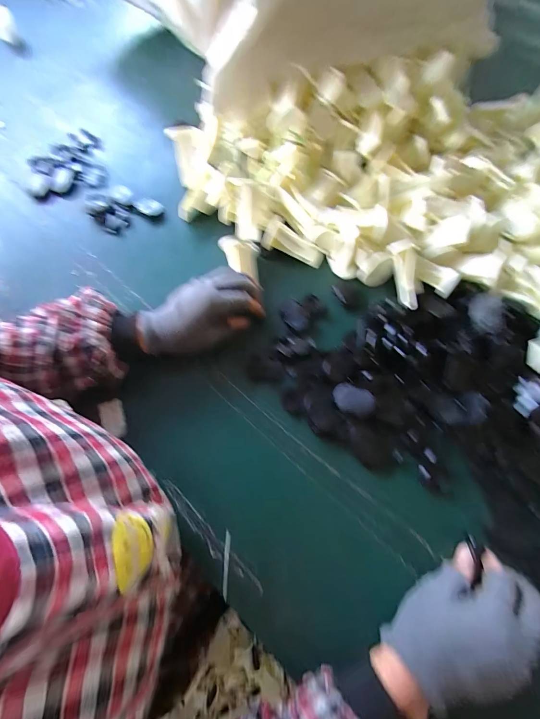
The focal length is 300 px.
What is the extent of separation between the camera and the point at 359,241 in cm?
39.5

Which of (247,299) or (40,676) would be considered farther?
(247,299)

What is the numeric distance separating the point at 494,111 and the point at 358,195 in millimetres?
308

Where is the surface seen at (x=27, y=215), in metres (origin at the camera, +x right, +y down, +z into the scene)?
(-0.369, -0.219, 0.463)

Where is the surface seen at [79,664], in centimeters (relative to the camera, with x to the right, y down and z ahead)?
(-9.4, 15.1, 15.1)

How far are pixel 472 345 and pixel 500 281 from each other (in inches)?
4.52

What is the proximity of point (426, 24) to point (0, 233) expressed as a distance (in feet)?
2.445

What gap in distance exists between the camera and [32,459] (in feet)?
0.553

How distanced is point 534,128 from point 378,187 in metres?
0.213

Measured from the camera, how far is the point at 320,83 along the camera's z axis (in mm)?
401

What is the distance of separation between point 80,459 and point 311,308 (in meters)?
0.316

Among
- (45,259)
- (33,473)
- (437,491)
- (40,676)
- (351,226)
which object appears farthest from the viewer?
(45,259)

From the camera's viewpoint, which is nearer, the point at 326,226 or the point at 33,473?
the point at 33,473

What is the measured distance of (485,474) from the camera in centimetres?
32.8

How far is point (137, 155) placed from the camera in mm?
511

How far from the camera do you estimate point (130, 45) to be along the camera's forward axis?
0.647m

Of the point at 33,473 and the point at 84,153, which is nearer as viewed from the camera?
the point at 33,473

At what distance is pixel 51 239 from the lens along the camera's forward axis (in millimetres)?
452

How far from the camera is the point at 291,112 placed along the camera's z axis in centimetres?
39.6

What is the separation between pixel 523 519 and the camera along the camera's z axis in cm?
31.4

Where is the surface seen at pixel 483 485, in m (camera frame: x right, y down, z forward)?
(0.228, 0.134, 0.326)

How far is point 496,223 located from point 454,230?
45 mm

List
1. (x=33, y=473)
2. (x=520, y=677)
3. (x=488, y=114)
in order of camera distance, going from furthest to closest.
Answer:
(x=488, y=114), (x=520, y=677), (x=33, y=473)
